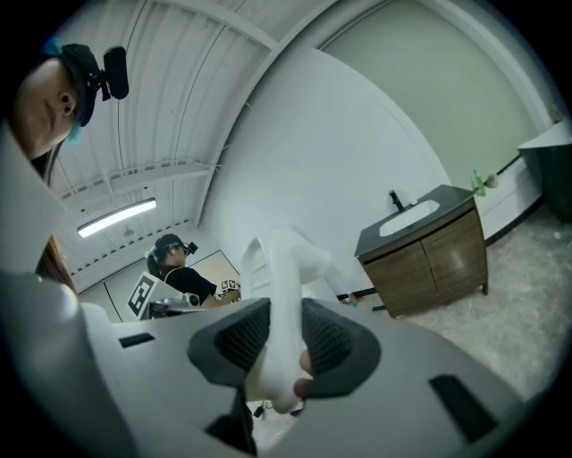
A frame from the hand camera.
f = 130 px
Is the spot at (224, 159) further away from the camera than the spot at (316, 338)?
Yes
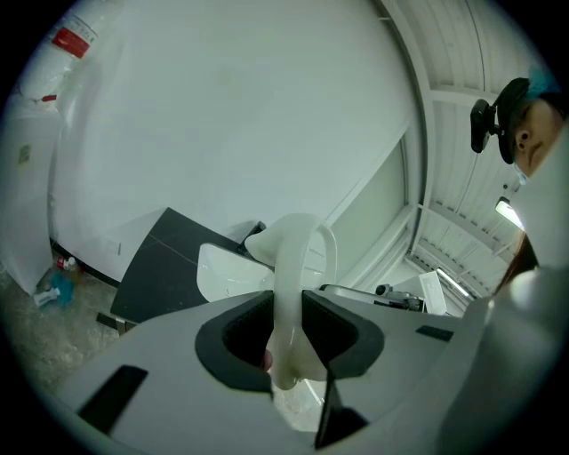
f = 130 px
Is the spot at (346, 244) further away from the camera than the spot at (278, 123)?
Yes
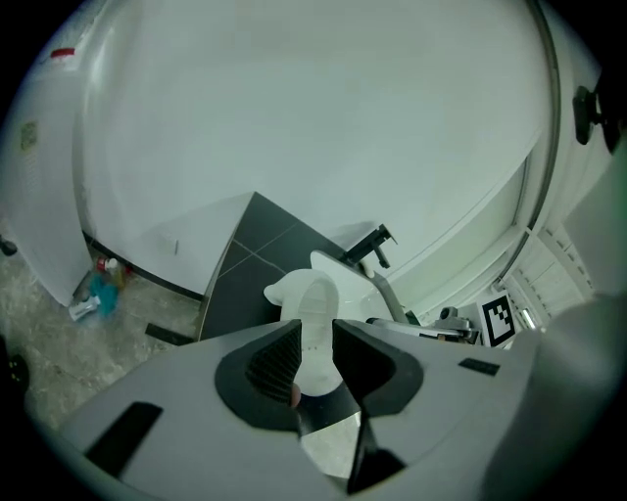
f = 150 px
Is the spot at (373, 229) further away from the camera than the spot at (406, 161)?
Yes
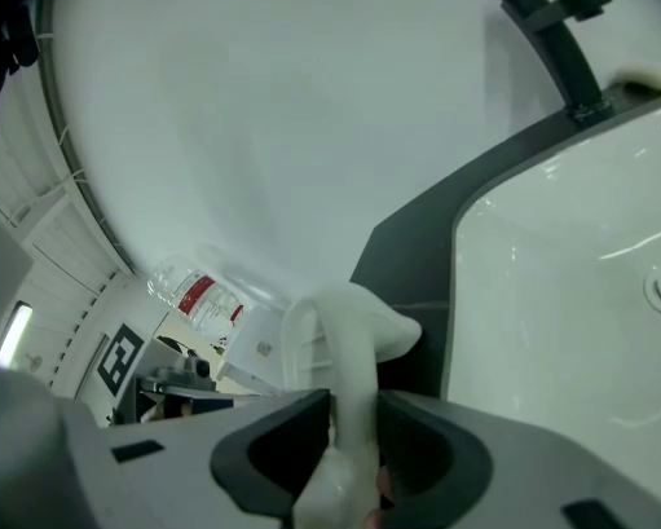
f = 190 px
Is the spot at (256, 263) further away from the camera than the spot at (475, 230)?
Yes
